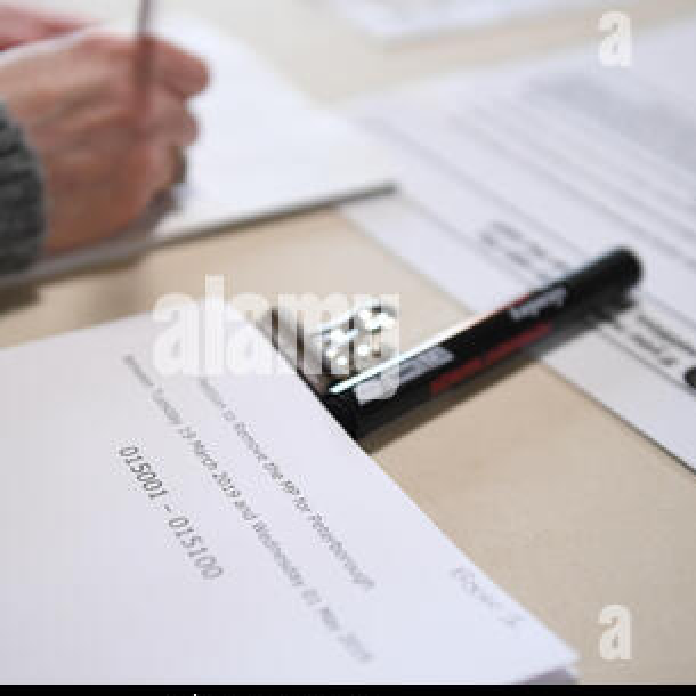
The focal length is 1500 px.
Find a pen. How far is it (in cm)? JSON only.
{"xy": [475, 345], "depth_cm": 52.9}
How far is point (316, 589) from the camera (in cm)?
45.1
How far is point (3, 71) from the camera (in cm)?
59.0
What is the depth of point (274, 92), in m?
0.694
